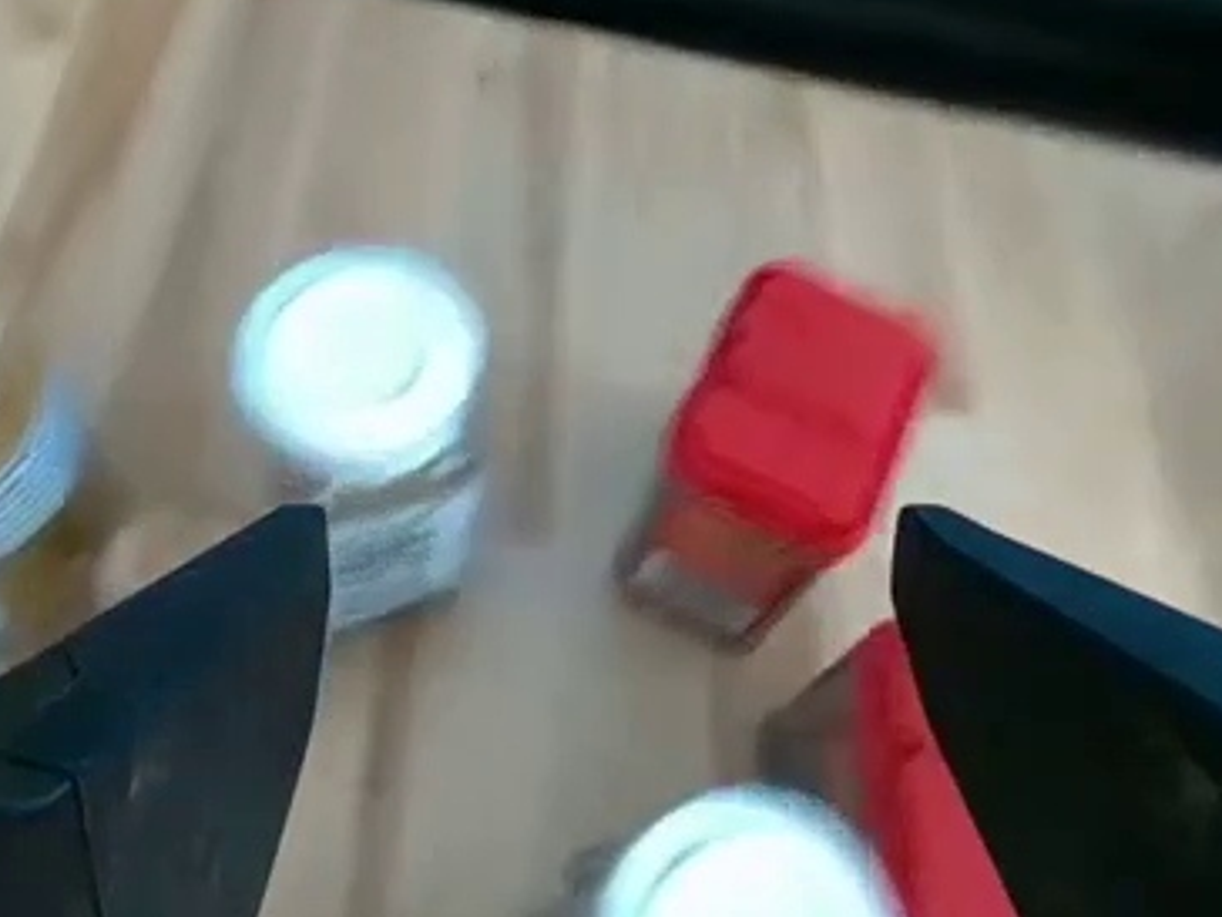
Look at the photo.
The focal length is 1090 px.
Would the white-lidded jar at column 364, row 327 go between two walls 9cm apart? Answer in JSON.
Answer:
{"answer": true}
